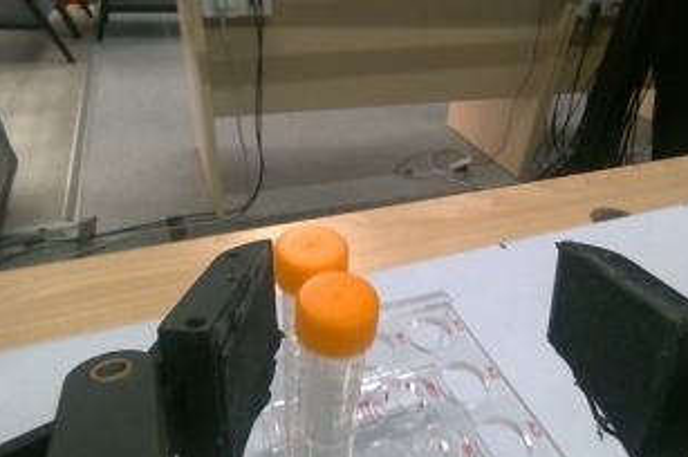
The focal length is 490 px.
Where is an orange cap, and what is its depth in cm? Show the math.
Pixel: (337, 301)
Edges: (337, 272), (337, 357)
Apparent size = 357 − 272 = 85 px
True size ≈ 2.2 cm
Distance from the camera = focal length × true size / apparent size = 490 × 2.2 / 85 = 12.7 cm
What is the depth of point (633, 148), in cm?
147.8
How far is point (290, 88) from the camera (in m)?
1.388
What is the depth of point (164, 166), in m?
1.836
